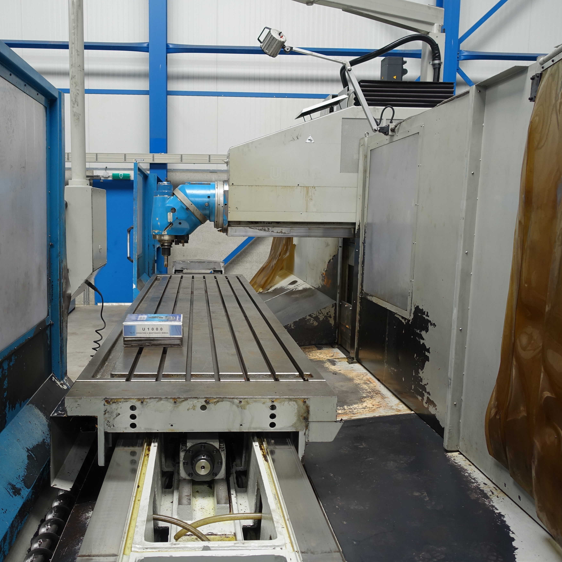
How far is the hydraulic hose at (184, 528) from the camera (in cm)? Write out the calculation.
Edge pixels: (152, 515), (209, 540)
Physical size ≈ 20.4 cm
Size in pixels = √((209 − 152)² + (540 − 515)²) = 62 px
Focal length ≈ 590 px
Distance = focal length × physical size / size in pixels = 590 × 20.4 / 62 = 194.1 cm
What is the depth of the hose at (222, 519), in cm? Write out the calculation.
Edge pixels: (174, 535), (262, 513)
Physical size ≈ 29.6 cm
Size in pixels = √((262 − 174)² + (535 − 513)²) = 91 px
Distance = focal length × physical size / size in pixels = 590 × 29.6 / 91 = 191.9 cm
